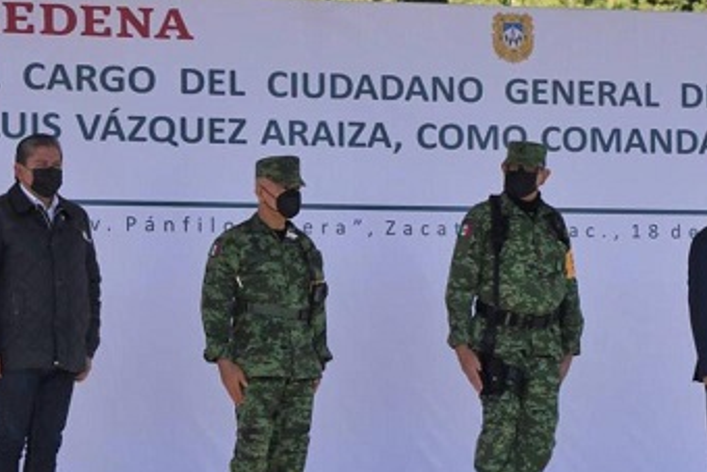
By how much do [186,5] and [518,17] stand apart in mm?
1452

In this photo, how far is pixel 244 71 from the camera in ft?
37.6

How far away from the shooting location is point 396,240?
38.4 ft

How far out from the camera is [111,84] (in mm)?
11290

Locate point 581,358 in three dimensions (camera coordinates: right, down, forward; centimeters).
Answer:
(98, 53, 1202)

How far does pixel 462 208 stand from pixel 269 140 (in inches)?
35.1

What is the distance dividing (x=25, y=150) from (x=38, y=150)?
0.05m

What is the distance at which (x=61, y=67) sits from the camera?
36.8ft

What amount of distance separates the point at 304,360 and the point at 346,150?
115 centimetres

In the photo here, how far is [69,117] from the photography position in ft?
36.8

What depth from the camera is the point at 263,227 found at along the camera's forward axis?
10.9 m

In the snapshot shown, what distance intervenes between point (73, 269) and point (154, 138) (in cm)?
96

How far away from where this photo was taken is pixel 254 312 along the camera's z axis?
10.9 meters

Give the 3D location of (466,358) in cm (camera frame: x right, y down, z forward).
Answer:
(45, 49, 1122)

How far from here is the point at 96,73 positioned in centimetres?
1126

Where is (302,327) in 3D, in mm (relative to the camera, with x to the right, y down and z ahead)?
(-198, 356, 10893)

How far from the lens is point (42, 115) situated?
11.2m

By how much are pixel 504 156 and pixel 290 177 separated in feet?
4.32
